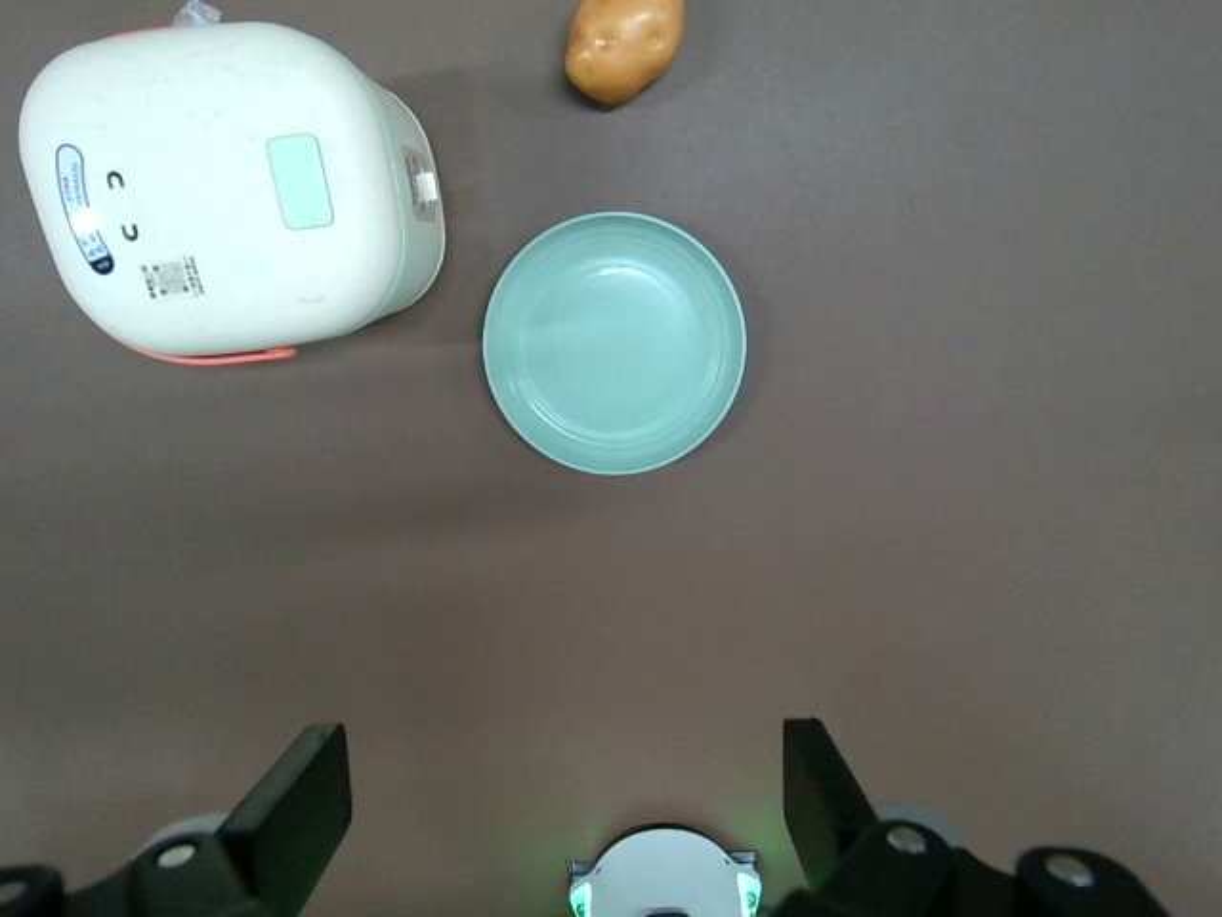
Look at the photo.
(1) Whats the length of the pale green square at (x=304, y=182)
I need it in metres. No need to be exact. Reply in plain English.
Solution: Judging from the image, the pale green square at (x=304, y=182) is about 0.04 metres long.
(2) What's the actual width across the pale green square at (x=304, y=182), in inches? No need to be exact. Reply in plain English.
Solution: The real width of the pale green square at (x=304, y=182) is roughly 1 inch.
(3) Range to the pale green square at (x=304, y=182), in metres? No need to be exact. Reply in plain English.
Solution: In this image, the depth of the pale green square at (x=304, y=182) is roughly 0.37 metres.
